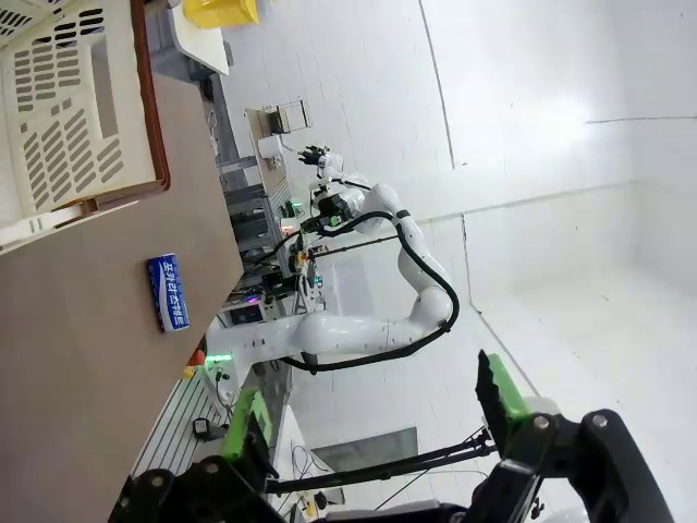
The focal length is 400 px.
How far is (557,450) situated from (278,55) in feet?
13.652

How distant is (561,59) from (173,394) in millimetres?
4488

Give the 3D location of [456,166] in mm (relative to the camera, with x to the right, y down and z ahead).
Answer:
(1133, -1059, 3945)

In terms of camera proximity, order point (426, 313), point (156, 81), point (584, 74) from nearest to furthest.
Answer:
point (156, 81) → point (426, 313) → point (584, 74)

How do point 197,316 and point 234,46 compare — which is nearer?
point 197,316

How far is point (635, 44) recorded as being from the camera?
9.985 ft

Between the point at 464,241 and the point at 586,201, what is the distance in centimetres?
160.0

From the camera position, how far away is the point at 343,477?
0.899 m

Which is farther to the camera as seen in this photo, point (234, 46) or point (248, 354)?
point (234, 46)

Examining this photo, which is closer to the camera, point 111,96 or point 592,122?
point 111,96

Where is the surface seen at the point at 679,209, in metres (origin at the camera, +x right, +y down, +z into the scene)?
(3.733, -0.651, 3.307)

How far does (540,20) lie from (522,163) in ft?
5.365

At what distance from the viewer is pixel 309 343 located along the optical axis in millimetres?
1017

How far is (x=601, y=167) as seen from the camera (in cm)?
383.9

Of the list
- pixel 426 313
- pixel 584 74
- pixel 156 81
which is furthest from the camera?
pixel 584 74

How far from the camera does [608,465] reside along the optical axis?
7.6 cm

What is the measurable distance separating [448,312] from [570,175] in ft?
12.530

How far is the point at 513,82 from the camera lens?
139.75 inches

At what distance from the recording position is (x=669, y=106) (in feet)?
9.661

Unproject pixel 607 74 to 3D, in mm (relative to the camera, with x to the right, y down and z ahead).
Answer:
(2905, -2165, 3385)

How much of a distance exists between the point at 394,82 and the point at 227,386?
344.6cm

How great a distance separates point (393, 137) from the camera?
385.4 centimetres

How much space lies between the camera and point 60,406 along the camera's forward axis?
0.347 m
